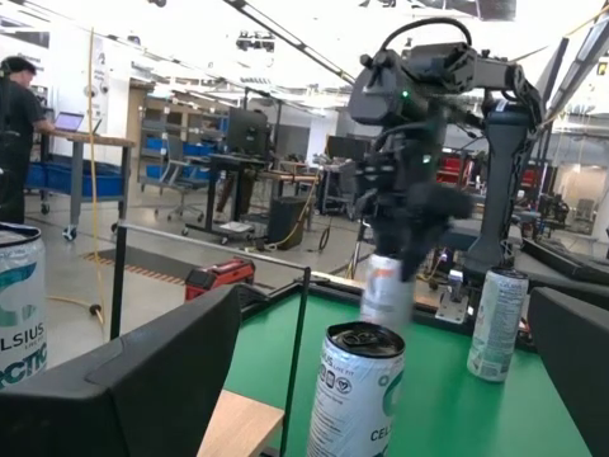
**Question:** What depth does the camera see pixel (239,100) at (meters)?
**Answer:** Approximately 5.40 m.

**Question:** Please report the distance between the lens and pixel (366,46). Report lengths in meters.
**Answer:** Depth: 4.73 m.

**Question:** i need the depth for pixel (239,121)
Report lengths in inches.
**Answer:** Pixel (239,121) sits about 191 in away.

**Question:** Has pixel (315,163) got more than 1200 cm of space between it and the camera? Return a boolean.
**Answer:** False

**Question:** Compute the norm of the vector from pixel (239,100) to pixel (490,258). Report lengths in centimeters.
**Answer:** roughly 517 cm

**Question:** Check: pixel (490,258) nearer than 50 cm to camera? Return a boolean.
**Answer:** False

